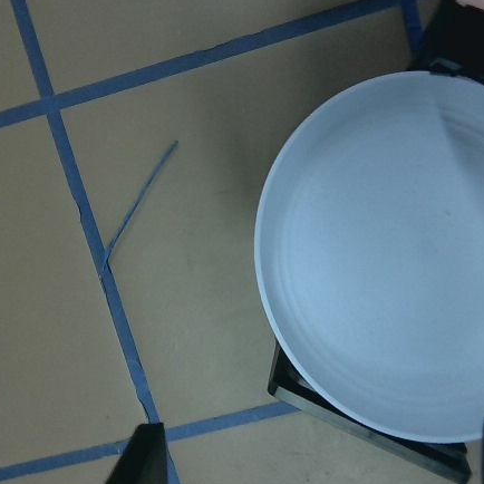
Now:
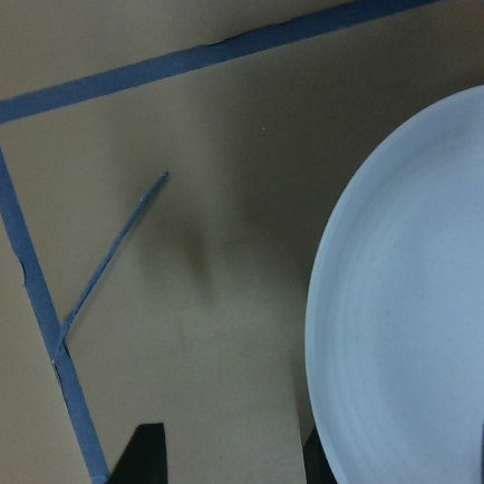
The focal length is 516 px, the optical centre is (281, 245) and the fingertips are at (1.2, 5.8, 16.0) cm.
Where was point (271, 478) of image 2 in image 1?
[253, 365]
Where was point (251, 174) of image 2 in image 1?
[235, 142]
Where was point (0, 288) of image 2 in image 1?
[64, 224]
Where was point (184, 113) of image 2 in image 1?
[188, 99]
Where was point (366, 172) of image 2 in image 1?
[301, 132]
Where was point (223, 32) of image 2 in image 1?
[214, 41]
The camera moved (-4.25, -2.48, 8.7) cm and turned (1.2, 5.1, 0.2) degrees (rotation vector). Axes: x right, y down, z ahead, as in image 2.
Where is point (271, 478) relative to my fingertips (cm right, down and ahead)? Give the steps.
Match in image 1: (253, 365)
Lens distortion: small
Without the rotation = (253, 365) rotated by (-1.2, -5.1, -0.2) degrees = (207, 378)
Shift in y = 378 - 478 = -100 px
Pixels from centre = 378 - 245 = 133 px
Depth = (focal length * move down - pixels from centre * move ahead) / shift = (516 * (-2.48) - 133 * 8.7) / (-100) = (-1279.68 - 1157.1) / (-100) = -2436.78 / (-100) = 24.4 cm
Right of the camera = (x - centre x) * depth / focal length = (271 - 281) * 24.4 / 516 = -0.5 cm
Down from the camera = (y - centre y) * depth / focal length = (478 - 245) * 24.4 / 516 = 11.0 cm
Offset = (right, down, depth) - fingertips = (-0.5, 11.0, 24.4) - (1.2, 5.8, 16.0) = (-1.7, 5.2, 8.4) cm
Is that point where the fingertips would close? no
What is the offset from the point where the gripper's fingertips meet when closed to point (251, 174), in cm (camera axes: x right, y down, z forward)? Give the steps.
Match in image 1: (235, 142)
Lens distortion: small
Without the rotation = (235, 142) rotated by (-1.2, -5.1, -0.2) degrees = (188, 152)
Shift in x = 188 - 251 = -63 px
Pixels from centre = 188 - 281 = -93 px
Depth = (focal length * move right - pixels from centre * move ahead) / shift = (516 * (-4.25) - (-93) * 8.7) / (-63) = (-2193 - (-809.1)) / (-63) = -1383.9 / (-63) = 22.0 cm
Right of the camera = (x - centre x) * depth / focal length = (251 - 281) * 22.0 / 516 = -1.3 cm
Down from the camera = (y - centre y) * depth / focal length = (174 - 245) * 22.0 / 516 = -3.0 cm
Offset = (right, down, depth) - fingertips = (-1.3, -3.0, 22.0) - (1.2, 5.8, 16.0) = (-2.5, -8.8, 6.0) cm
Is that point where the fingertips would close? no
